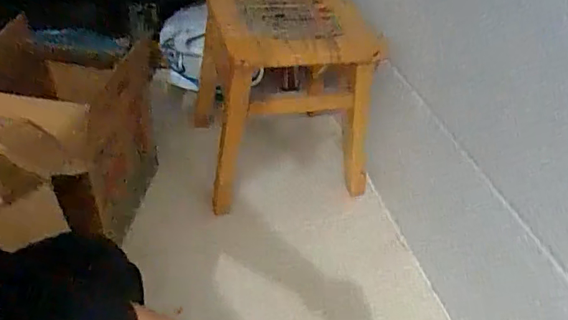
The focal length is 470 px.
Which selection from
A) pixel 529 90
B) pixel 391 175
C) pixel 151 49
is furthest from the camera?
pixel 151 49

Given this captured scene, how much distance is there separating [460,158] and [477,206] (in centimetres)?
11.2

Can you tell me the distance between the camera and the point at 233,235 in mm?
945

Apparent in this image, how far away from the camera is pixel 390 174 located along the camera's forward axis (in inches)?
41.06

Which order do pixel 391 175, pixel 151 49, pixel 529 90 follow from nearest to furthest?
pixel 529 90, pixel 391 175, pixel 151 49

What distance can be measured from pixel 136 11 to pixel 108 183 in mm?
579

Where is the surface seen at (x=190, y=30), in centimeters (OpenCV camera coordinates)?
(-21.8, -30.4, 109.3)

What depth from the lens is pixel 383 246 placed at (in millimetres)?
992

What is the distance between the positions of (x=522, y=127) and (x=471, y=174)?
0.131 metres

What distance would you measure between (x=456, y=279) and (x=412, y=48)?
451 millimetres

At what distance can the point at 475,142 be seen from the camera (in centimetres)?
92.8

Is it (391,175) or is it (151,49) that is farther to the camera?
(151,49)

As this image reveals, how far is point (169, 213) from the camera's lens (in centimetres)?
94.7

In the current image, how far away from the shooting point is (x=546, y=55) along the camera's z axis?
2.690ft

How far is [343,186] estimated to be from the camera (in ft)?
3.624

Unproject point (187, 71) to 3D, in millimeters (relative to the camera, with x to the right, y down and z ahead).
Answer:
(-242, -223, 1175)

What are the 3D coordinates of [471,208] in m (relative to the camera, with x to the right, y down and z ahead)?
(0.365, 0.093, 0.903)

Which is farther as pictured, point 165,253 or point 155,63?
point 155,63

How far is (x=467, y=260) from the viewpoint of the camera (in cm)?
90.3

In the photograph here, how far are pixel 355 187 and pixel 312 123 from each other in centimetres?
25.0

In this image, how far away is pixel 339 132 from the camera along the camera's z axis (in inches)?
46.62

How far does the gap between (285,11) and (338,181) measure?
421 millimetres
